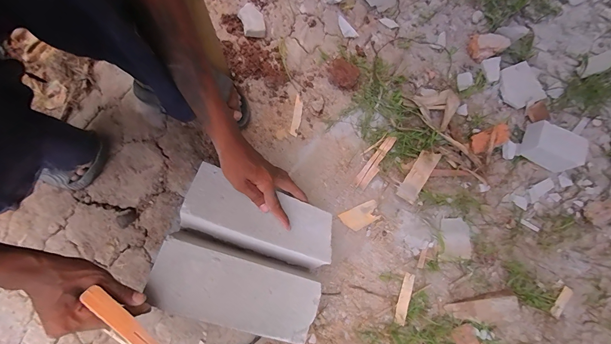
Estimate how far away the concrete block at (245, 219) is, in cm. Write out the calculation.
Opposite edges: (187, 192), (331, 241)
True span ≈ 27.2 cm
Apparent span = √((331 − 187)² + (241 − 192)²) = 152 px
Focal length ≈ 300 px
Distance = focal length × true span / apparent span = 300 × 27.2 / 152 = 53.7 cm
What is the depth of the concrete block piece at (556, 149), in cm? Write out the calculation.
Opposite edges: (523, 135), (585, 162)
True span ≈ 14.6 cm
Apparent span = √((585 − 523)² + (162 − 135)²) = 68 px
Distance = focal length × true span / apparent span = 300 × 14.6 / 68 = 64.4 cm
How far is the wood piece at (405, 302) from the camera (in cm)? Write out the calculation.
Opposite edges: (410, 273), (398, 324)
True span ≈ 11.0 cm
Apparent span = √((410 − 398)² + (324 − 273)²) = 52 px
Distance = focal length × true span / apparent span = 300 × 11.0 / 52 = 63.5 cm
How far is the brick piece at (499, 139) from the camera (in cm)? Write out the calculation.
Opposite edges: (470, 146), (509, 130)
True span ≈ 9.4 cm
Apparent span = √((509 − 470)² + (146 − 130)²) = 42 px
Distance = focal length × true span / apparent span = 300 × 9.4 / 42 = 67.1 cm
